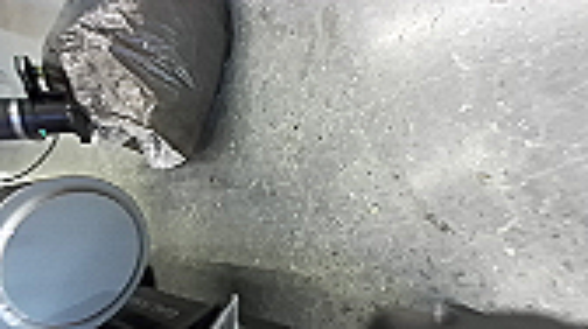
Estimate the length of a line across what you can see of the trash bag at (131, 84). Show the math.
Real size ≈ 23.2 cm
Edge pixels: (54, 84), (215, 84)
Size in the image = 215 − 54 = 161 px
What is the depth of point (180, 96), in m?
0.45
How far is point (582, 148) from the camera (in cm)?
27.3
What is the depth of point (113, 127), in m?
0.44
